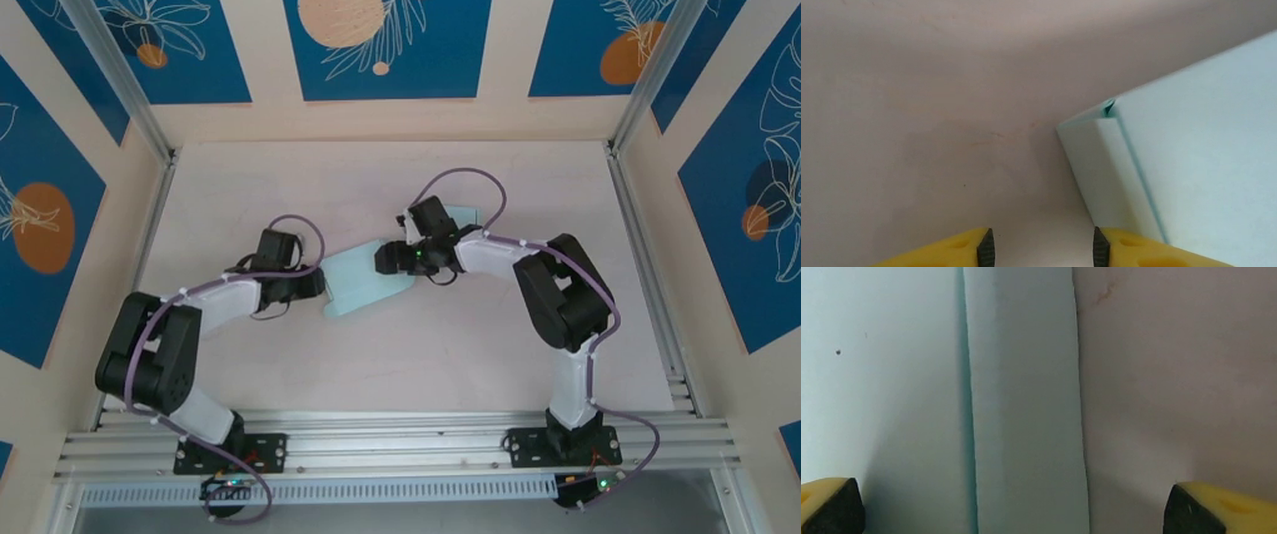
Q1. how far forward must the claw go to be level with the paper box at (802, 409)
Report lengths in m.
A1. 0.023 m

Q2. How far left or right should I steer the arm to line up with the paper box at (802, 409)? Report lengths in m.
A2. left by 0.052 m

